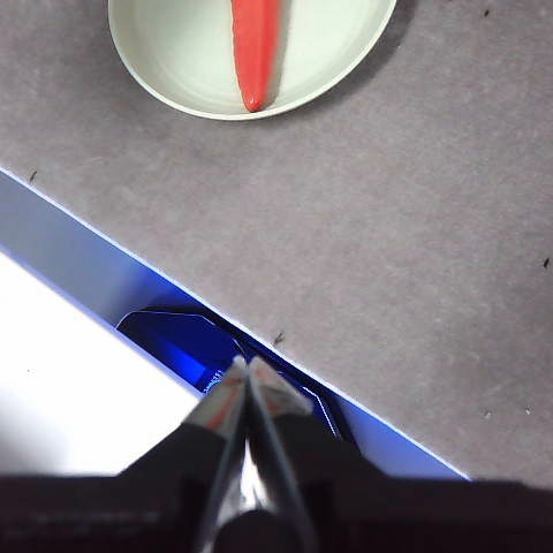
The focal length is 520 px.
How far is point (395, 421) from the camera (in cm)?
30.6
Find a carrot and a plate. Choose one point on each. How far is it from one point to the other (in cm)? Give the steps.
Carrot: at (260, 54), depth ≈ 33.5 cm
Plate: at (174, 43), depth ≈ 37.9 cm
Offset across the image ≈ 6.7 cm
Depth offset = 37.9 - 33.5 = 4.4 cm
Distance = √(offset across the image² + depth offset²) = √(6.7² + 4.4²) = 8.0 cm
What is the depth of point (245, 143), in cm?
35.6
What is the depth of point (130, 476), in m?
0.073
